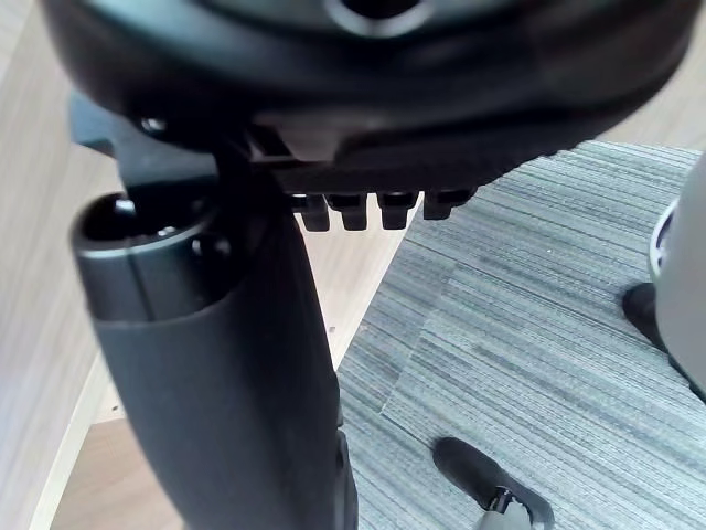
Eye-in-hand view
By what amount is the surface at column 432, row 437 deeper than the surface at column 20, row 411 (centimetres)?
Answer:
30.9
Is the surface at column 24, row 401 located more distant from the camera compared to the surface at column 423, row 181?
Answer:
Yes
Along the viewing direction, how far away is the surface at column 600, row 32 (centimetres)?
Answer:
4.1
